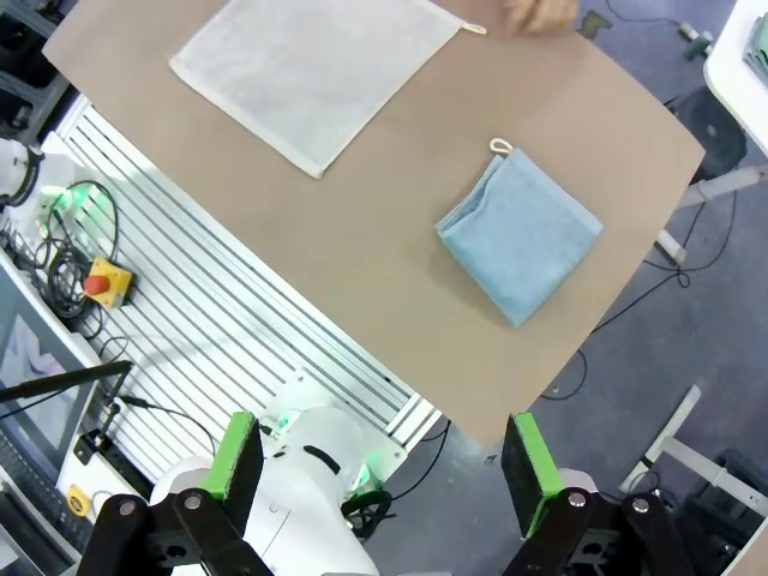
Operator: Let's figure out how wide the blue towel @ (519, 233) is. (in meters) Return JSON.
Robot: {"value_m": 0.169}
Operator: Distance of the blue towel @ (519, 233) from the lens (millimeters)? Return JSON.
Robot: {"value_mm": 549}
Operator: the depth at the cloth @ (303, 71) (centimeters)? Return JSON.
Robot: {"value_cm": 58.4}
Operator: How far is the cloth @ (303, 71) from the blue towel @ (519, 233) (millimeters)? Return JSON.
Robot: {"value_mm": 394}
